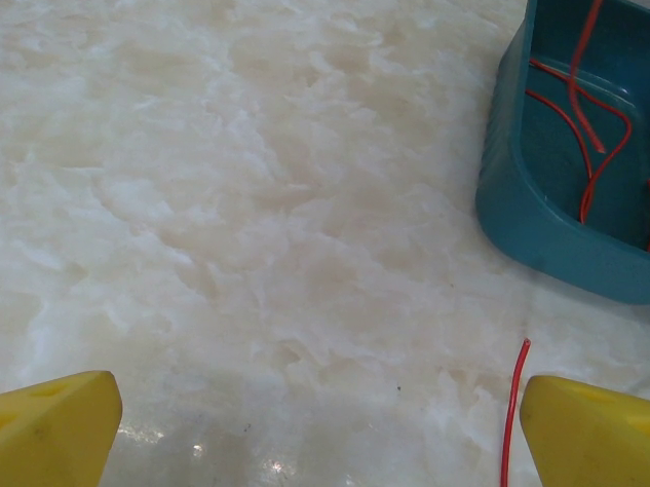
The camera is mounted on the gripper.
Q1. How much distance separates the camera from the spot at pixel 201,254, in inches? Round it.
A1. 9

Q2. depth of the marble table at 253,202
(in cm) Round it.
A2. 25

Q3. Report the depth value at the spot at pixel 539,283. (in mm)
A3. 266

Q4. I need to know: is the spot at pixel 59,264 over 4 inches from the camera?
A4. Yes.

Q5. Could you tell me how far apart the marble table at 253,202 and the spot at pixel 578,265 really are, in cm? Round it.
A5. 20

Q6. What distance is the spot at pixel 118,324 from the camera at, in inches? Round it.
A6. 8

